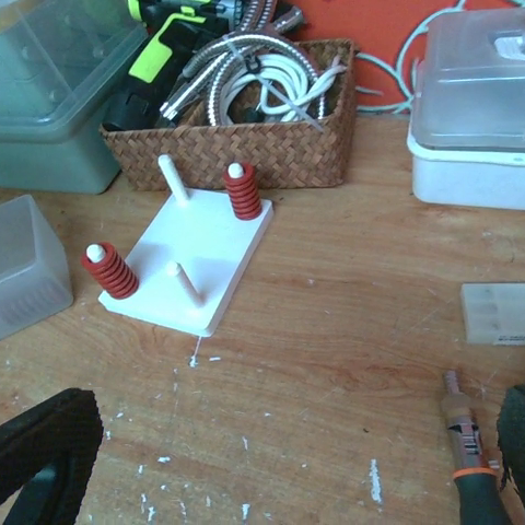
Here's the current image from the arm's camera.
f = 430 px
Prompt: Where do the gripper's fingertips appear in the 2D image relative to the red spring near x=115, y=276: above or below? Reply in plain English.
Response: In the 2D image, the gripper's fingertips are below the red spring near x=115, y=276.

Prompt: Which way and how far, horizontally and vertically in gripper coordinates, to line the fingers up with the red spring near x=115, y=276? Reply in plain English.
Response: The gripper should go 16.5 cm left and 10.9 cm down.

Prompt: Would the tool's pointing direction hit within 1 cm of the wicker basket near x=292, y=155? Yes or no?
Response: No

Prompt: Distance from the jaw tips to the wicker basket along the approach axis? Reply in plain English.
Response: Something like 35.8 cm.

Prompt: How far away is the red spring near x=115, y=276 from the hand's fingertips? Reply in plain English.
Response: Approximately 32.2 cm.

